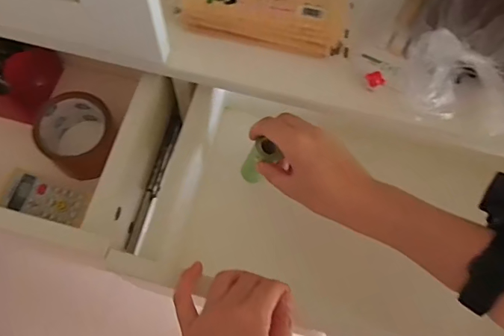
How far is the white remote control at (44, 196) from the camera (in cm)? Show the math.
Edges: (9, 188), (84, 211)
Physical span across the line of sight ~ 9.2 cm
Span in pixels = sqrt((84 - 9)**2 + (211 - 188)**2) = 78 px
Focal length ~ 440 px
Depth = focal length * physical span / span in pixels = 440 * 9.2 / 78 = 51.9 cm
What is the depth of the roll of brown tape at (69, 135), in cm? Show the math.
Edges: (77, 91), (77, 180)
Physical span across the line of sight ~ 11.0 cm
Span in pixels = 180 - 91 = 89 px
Depth = focal length * physical span / span in pixels = 440 * 11.0 / 89 = 54.4 cm
